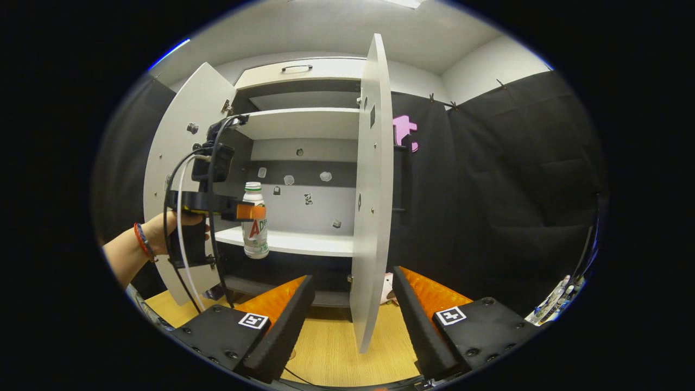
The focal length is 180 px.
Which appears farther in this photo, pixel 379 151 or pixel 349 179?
pixel 349 179

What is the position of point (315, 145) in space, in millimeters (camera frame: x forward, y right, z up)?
(759, -151, 283)

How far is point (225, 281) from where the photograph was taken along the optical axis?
1.498ft

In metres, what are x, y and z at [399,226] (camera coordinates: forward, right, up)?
(1.002, 0.309, -0.183)

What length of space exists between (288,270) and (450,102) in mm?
1828

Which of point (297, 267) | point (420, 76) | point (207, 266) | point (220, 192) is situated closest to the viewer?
point (207, 266)

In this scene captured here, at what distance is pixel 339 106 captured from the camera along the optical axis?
0.70 meters

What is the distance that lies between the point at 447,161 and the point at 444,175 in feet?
0.40

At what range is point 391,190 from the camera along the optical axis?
0.20 meters

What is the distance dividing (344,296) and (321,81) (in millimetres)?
891

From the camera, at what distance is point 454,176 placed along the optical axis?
3.365 ft

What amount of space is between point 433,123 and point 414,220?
814 mm

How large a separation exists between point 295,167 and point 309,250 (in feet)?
1.54

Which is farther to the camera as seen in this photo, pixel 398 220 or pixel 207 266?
pixel 398 220

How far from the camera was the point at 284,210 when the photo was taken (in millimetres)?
748

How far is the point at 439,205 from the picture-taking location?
1013 mm

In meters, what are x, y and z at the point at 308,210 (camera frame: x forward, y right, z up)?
(0.754, -0.178, -0.056)

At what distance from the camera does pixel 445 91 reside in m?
1.58

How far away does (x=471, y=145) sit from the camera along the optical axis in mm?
940

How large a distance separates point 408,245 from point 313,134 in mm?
881

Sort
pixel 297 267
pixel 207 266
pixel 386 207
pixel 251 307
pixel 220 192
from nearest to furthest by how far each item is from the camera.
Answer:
pixel 251 307, pixel 386 207, pixel 207 266, pixel 220 192, pixel 297 267

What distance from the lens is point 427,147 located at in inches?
40.60

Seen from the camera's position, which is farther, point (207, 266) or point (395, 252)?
point (395, 252)
